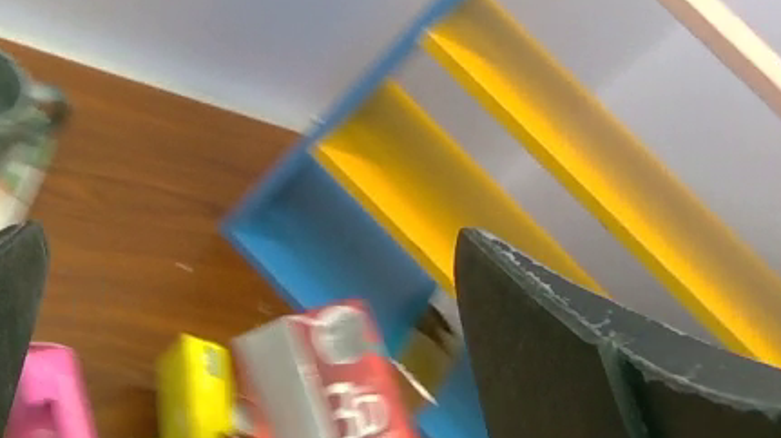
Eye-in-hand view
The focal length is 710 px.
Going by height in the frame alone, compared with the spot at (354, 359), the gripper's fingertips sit higher.
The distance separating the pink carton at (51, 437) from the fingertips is 33.6 centimetres.
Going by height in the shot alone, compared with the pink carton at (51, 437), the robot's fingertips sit higher.
